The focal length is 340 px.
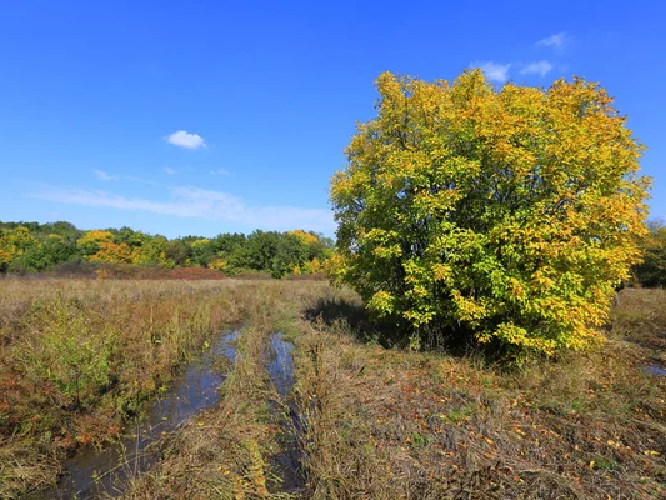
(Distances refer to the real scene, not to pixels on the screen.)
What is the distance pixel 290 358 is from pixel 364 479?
274 inches

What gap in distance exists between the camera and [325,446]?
445cm

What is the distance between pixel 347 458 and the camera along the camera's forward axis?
14.3 feet

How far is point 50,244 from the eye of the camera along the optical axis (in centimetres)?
4232

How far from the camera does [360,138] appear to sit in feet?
37.0

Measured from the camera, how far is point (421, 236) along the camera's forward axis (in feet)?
29.7

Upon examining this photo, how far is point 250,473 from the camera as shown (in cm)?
444

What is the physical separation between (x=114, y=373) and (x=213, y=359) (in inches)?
121

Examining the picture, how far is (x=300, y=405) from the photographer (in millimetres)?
6636

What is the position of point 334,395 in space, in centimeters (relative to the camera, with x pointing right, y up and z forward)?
(1, -263, 612)

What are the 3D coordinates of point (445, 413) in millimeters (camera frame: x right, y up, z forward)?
(1915, -2792, 5870)

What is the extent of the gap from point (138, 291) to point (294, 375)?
12.7m

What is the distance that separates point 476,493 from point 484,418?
80.9 inches

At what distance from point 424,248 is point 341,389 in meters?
4.52

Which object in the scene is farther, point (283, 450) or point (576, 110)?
point (576, 110)

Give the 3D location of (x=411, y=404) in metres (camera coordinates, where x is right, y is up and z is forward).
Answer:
(1.42, -2.81, 6.23)

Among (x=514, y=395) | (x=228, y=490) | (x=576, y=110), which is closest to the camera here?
(x=228, y=490)

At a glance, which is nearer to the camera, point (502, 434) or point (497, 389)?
point (502, 434)

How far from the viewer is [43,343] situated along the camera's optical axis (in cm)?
624

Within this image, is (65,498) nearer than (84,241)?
Yes

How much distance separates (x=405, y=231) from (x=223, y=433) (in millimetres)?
6258

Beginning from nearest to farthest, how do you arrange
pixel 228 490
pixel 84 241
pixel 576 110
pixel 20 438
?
pixel 228 490 < pixel 20 438 < pixel 576 110 < pixel 84 241

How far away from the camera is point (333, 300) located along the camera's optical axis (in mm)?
19558
